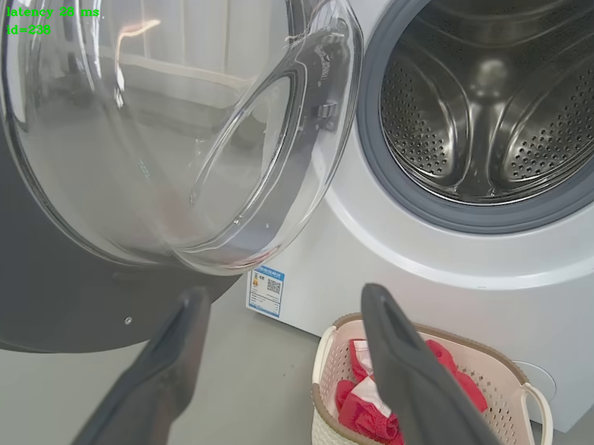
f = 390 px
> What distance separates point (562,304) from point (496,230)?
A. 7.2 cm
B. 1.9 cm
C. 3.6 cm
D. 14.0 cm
D. 14.0 cm
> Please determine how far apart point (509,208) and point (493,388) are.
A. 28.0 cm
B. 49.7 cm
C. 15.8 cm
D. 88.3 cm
A. 28.0 cm
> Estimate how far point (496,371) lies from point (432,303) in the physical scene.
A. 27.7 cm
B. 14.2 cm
B. 14.2 cm
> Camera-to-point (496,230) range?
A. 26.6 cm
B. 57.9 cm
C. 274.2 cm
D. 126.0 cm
B. 57.9 cm
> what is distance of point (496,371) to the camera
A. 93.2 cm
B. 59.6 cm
B. 59.6 cm
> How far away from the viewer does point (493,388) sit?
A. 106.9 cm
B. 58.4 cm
B. 58.4 cm
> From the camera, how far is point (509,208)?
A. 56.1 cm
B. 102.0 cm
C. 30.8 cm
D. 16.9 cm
A. 56.1 cm
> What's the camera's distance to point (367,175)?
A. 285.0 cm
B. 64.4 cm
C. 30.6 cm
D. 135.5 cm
B. 64.4 cm
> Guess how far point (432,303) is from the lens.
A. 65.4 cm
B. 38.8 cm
A. 65.4 cm
